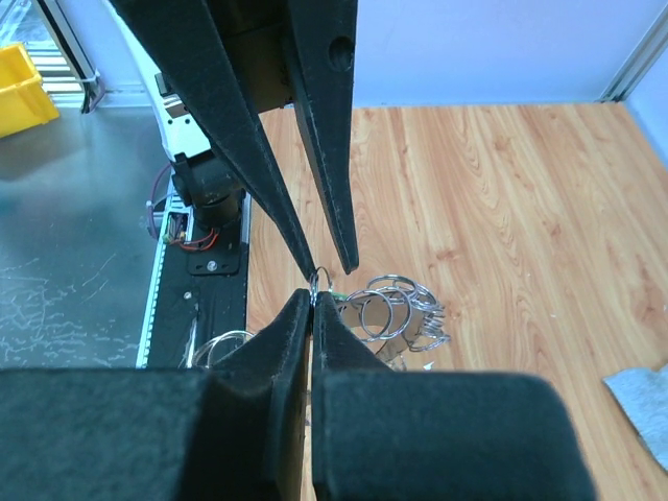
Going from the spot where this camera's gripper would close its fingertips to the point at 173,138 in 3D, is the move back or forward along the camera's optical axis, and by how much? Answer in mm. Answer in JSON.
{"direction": "forward", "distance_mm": 301}

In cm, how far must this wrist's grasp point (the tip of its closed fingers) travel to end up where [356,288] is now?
41.0

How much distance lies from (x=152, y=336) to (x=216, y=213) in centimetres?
17.8

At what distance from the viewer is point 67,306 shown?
526mm

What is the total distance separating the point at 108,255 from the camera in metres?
0.568

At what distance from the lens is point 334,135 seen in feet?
0.430

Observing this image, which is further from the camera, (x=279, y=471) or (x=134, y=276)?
(x=134, y=276)

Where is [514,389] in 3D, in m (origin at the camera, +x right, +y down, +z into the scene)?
(0.015, 0.012, 0.033)

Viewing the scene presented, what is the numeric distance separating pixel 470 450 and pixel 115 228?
2.143 ft

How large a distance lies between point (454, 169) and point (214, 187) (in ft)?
1.304

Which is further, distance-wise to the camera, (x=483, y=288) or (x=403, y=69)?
(x=403, y=69)

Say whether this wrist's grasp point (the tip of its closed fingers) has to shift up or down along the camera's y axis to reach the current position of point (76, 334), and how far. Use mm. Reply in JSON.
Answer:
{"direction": "down", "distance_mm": 90}

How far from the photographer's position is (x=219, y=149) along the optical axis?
128 millimetres

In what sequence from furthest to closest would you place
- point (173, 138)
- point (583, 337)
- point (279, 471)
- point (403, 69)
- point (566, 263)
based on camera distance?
point (403, 69)
point (566, 263)
point (583, 337)
point (173, 138)
point (279, 471)

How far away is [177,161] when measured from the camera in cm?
46.0

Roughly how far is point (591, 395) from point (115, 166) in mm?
756

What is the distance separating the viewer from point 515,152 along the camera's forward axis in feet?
2.302

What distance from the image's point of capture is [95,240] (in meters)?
0.580

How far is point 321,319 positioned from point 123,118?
75.1cm

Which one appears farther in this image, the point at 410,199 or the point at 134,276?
the point at 410,199

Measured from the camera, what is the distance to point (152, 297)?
1.760 feet

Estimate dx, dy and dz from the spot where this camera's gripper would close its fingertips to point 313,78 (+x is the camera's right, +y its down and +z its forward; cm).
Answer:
(0.1, -6.9, -3.0)

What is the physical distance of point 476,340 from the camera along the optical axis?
52.2cm

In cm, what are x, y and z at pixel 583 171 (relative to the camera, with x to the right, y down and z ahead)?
(43.0, -12.9, 68.4)

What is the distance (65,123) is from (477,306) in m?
0.743

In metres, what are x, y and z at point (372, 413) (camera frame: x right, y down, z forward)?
(0.003, 0.013, 0.031)

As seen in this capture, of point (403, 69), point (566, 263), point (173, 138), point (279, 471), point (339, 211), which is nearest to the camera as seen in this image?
point (279, 471)
